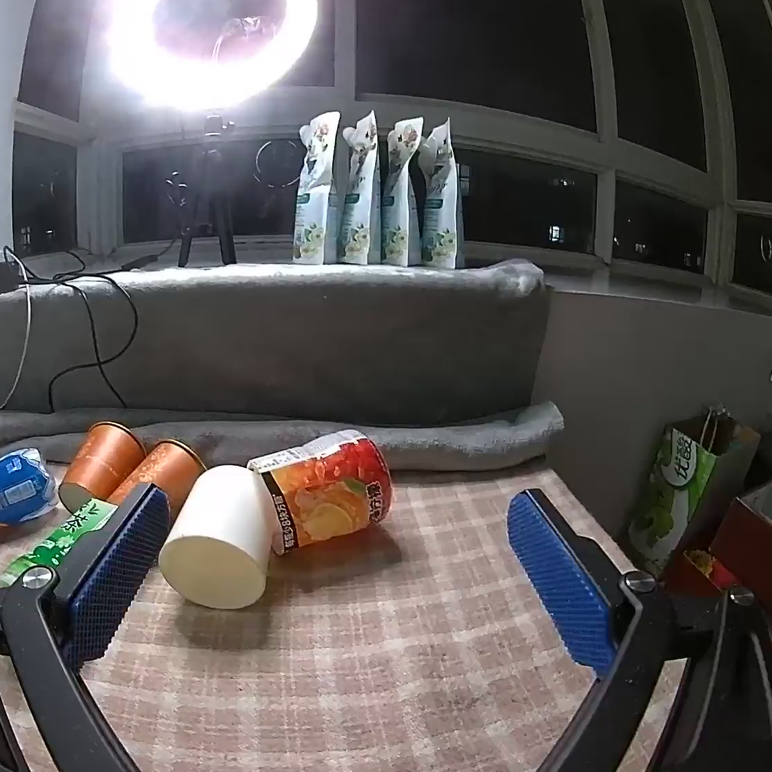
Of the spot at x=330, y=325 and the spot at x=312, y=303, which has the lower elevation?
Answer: the spot at x=330, y=325
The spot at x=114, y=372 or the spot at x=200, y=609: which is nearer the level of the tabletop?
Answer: the spot at x=200, y=609
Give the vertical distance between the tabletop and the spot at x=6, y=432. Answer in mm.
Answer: 43 millimetres
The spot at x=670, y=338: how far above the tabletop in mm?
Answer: 136 millimetres
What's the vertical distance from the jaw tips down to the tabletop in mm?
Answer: 171 millimetres
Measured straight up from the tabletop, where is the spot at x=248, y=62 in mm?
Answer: 478 millimetres
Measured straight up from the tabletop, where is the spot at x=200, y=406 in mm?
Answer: 57 millimetres
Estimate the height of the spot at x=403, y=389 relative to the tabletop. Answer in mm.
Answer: 73 millimetres
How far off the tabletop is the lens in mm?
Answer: 248 millimetres
